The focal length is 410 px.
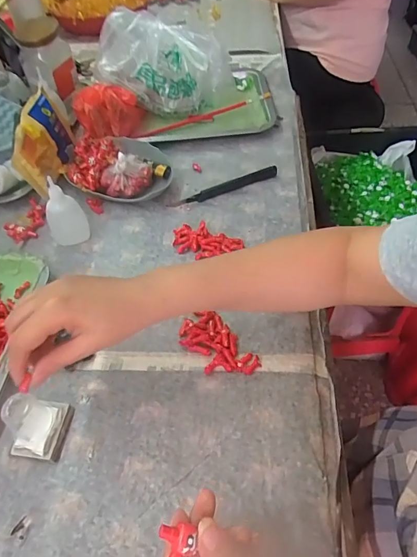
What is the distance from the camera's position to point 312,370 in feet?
1.311

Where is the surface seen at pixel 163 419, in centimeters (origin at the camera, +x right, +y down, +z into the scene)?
(-4.1, 13.0, 37.9)

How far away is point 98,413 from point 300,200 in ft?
1.197

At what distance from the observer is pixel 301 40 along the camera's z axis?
103.8 centimetres

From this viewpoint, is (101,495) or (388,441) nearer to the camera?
(101,495)

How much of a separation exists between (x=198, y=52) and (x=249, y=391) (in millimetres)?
529

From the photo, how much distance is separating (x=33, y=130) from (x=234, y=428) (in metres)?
0.444

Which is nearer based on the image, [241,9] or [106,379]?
[106,379]

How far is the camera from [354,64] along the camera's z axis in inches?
40.65

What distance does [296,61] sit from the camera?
1.022m

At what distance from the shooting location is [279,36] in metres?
0.908

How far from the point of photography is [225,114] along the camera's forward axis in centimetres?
66.4

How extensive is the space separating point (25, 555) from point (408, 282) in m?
0.361

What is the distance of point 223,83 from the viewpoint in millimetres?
695

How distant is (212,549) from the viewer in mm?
233

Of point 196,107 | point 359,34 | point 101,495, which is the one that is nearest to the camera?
point 101,495

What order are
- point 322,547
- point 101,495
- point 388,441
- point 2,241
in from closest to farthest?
point 322,547 < point 101,495 < point 388,441 < point 2,241

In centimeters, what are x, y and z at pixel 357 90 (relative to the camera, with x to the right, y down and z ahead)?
(40.2, -50.8, 108.9)

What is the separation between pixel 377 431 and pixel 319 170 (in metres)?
0.662

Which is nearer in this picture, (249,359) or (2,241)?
(249,359)

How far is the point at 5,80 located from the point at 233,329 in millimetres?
580

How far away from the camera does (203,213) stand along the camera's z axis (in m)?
0.544

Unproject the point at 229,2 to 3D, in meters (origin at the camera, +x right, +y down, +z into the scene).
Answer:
(0.052, -0.690, 1.006)
